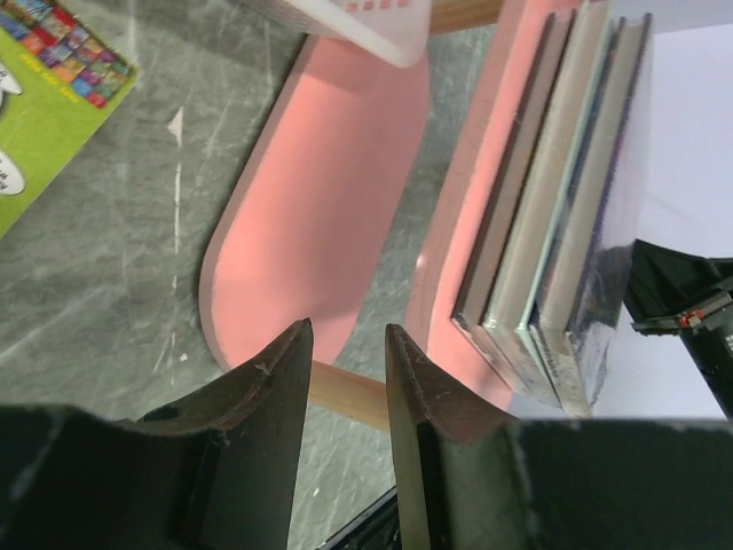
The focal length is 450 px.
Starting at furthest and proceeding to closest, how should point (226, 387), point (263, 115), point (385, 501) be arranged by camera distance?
point (385, 501) → point (263, 115) → point (226, 387)

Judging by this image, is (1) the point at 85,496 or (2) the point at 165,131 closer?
(1) the point at 85,496

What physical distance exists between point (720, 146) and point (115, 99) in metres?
0.77

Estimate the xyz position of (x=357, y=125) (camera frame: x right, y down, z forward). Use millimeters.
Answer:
(-6, -139, 408)

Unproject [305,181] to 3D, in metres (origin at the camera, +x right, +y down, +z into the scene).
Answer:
(-0.049, -0.078, 0.366)

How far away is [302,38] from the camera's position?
0.38m

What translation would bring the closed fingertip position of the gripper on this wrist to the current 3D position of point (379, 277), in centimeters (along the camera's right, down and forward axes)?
(2.3, -1.8, 37.7)

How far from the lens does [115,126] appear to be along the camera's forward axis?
0.870 ft

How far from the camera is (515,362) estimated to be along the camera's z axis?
249mm

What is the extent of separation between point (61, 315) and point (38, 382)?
1.53 inches

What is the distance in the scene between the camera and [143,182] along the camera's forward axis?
0.28m

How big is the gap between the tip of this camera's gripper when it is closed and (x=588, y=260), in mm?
130

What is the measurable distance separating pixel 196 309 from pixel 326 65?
22.0cm

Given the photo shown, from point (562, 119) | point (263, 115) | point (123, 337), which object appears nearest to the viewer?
point (562, 119)

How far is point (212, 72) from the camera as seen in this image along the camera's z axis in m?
0.31

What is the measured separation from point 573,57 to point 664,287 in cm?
22.9

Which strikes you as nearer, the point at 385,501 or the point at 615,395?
the point at 385,501

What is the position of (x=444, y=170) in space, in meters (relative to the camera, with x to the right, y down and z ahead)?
(0.111, -0.150, 0.624)

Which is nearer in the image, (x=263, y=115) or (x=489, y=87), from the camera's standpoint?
(x=489, y=87)

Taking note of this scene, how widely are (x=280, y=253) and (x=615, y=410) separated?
25.78 inches

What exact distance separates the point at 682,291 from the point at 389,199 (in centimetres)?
27.7

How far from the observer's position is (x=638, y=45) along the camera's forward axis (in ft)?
0.85

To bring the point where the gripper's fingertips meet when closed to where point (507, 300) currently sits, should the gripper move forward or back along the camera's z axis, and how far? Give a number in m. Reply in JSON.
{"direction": "forward", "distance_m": 0.061}

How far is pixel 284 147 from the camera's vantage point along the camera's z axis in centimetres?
34.2

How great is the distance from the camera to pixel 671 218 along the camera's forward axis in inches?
26.64

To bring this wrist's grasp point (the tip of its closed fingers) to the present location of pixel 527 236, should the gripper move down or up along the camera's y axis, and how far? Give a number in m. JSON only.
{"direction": "up", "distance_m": 0.038}

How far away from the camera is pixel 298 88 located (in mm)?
344
